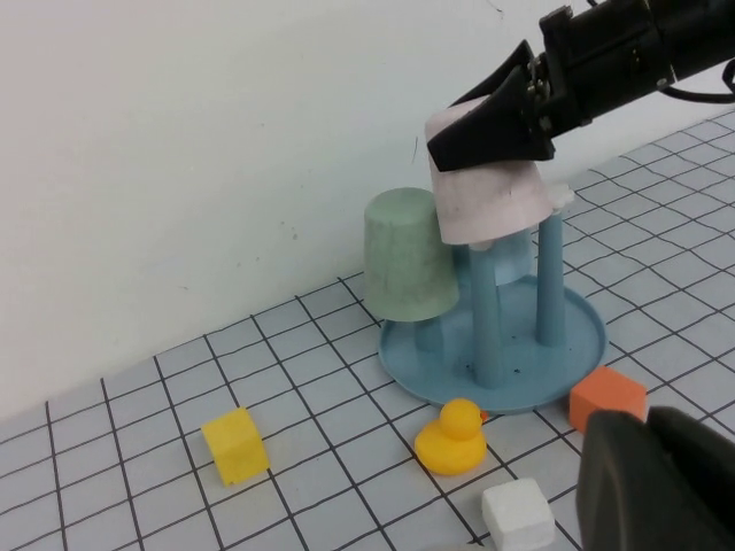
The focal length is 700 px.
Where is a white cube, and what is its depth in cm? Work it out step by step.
Location: (517, 511)
Edge pixels: (487, 527), (550, 506)
Span in pixels = √((550 - 487)² + (527 - 506)²) = 66 px
Physical span ≈ 3.9 cm
Depth = focal length · physical span / span in pixels = 700 · 3.9 / 66 = 41.4 cm
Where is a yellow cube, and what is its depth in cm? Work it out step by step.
Location: (231, 435)
Edge pixels: (223, 415), (248, 477)
Span in pixels = √((248 - 223)² + (477 - 415)²) = 67 px
Physical span ≈ 4.8 cm
Depth = focal length · physical span / span in pixels = 700 · 4.8 / 67 = 50.1 cm
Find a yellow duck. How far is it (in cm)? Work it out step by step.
Location: (450, 447)
Edge pixels: (428, 470), (483, 412)
Span in pixels = √((483 - 428)² + (470 - 412)²) = 80 px
Physical span ≈ 5.5 cm
Depth = focal length · physical span / span in pixels = 700 · 5.5 / 80 = 48.1 cm
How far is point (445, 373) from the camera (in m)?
0.576
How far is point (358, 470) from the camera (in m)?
0.507
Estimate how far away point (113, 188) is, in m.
0.579
